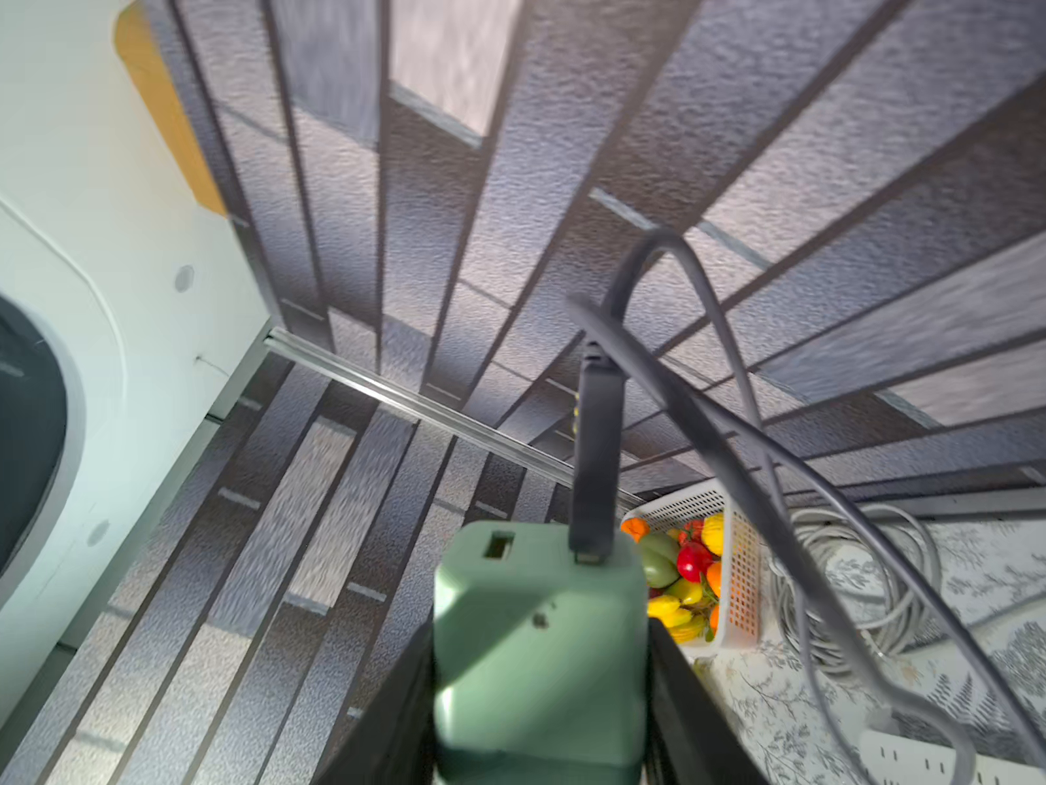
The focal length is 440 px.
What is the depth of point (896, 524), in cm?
56.1
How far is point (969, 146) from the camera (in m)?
0.253
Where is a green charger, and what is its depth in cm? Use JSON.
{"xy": [542, 623], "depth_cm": 7.9}
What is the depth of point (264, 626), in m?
0.756
